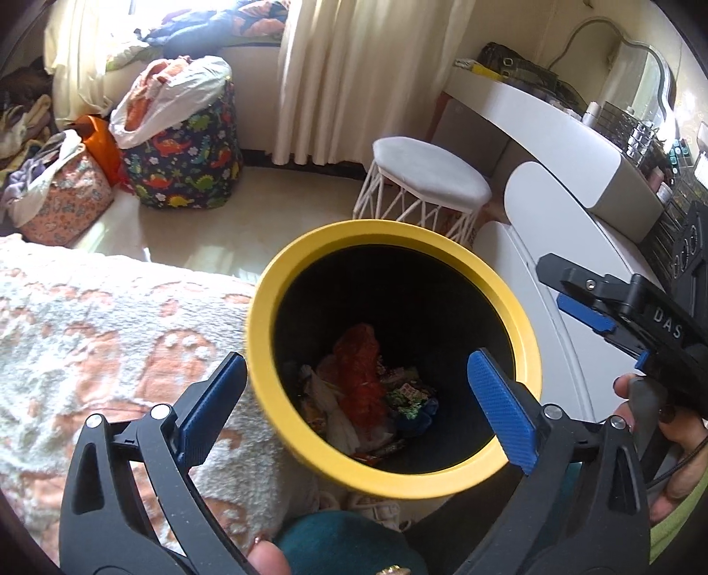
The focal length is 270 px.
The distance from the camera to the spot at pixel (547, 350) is 424 mm.
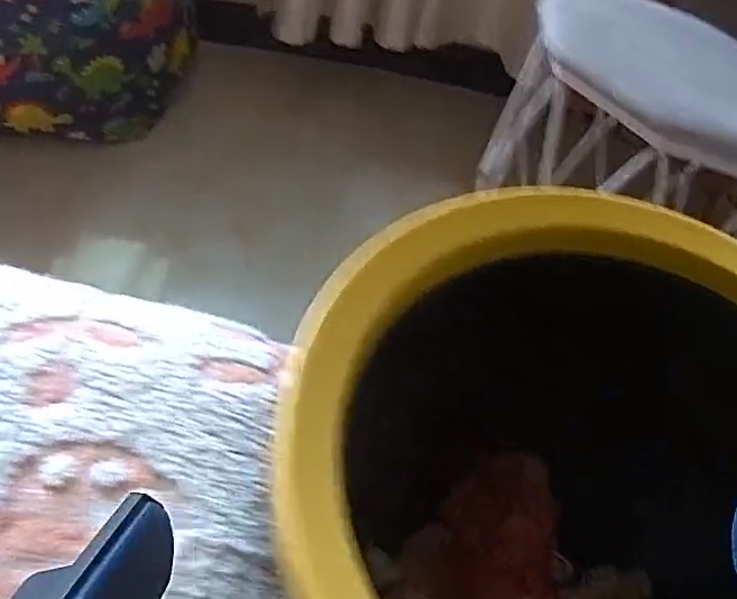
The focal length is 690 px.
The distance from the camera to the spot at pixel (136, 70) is 1007 mm.
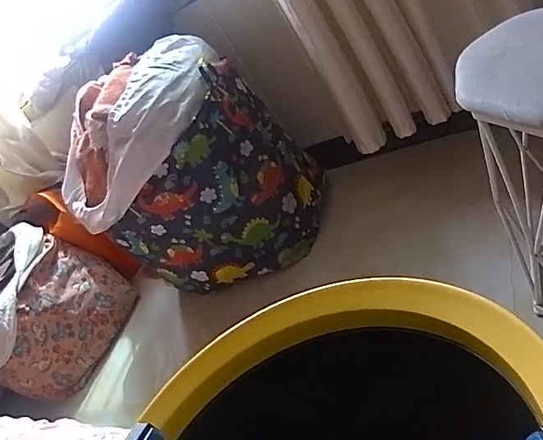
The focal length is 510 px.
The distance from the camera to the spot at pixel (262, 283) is 1275 mm.
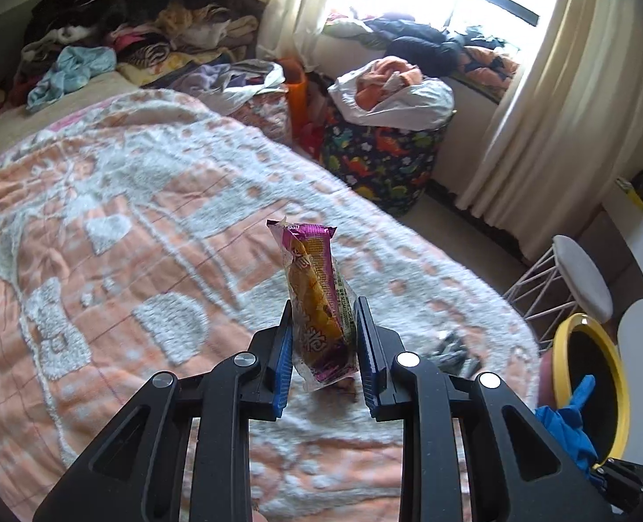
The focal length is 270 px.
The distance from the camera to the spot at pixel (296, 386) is 165 mm.
